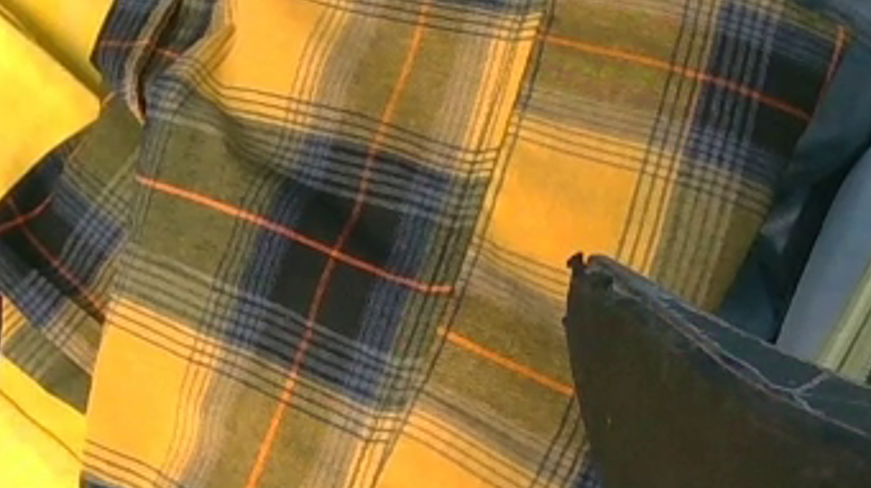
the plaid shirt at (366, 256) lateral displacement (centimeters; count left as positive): -2.4
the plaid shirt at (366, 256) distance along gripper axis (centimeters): 8.1
